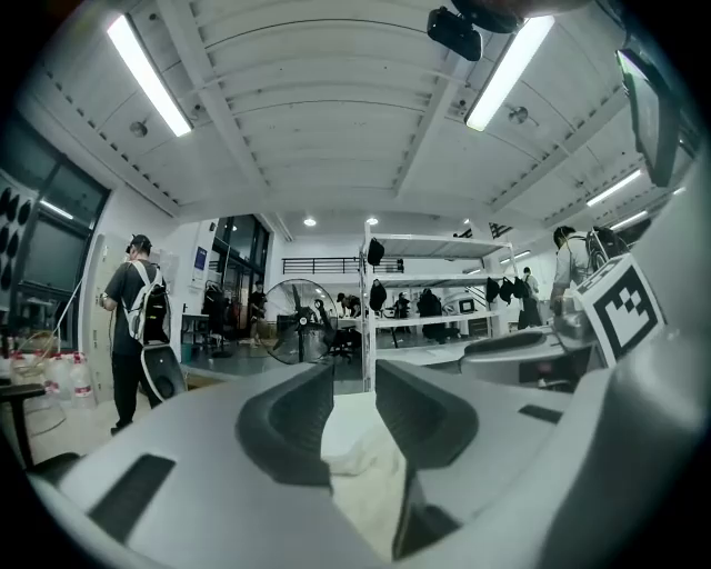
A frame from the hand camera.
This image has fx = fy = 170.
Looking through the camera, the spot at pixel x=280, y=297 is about five feet away.
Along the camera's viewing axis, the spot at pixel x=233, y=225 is fourteen feet out.
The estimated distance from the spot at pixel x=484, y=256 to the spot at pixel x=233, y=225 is twenty feet.
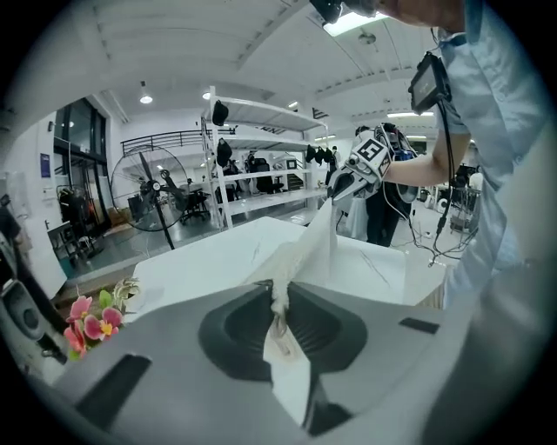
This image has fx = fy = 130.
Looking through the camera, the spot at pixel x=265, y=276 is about one foot away.
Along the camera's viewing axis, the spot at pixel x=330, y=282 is one foot out.
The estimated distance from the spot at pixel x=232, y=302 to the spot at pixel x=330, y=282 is one foot.
